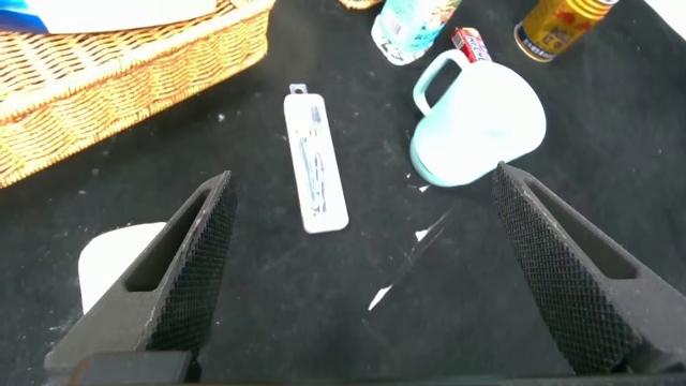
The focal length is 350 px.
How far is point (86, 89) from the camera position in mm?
215

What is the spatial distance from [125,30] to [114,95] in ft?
0.29

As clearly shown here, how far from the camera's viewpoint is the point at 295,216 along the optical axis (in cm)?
28.4

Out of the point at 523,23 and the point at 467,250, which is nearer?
the point at 467,250

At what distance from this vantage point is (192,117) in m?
0.29

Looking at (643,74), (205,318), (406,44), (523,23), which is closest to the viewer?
(205,318)

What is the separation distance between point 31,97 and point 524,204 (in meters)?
0.25

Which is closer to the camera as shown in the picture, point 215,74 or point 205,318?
point 205,318

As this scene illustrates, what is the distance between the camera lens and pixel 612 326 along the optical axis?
7.0cm

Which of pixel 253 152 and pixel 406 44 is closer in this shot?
pixel 253 152

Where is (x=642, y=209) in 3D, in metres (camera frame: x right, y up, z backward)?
(0.360, -0.021, -0.403)

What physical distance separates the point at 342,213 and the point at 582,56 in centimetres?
43.5

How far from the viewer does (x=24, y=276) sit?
219 mm

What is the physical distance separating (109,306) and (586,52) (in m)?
0.61

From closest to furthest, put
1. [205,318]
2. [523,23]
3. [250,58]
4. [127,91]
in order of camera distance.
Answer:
[205,318]
[127,91]
[250,58]
[523,23]

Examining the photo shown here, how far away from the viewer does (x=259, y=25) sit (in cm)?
28.9

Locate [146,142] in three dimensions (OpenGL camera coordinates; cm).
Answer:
(-14.9, 3.9, -27.0)

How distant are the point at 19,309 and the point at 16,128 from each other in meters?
0.11

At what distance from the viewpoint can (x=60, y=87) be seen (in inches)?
7.96

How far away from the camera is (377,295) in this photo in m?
0.28

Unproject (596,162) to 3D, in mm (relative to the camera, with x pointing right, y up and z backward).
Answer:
(310, 35, -409)

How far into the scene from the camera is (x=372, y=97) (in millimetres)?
349
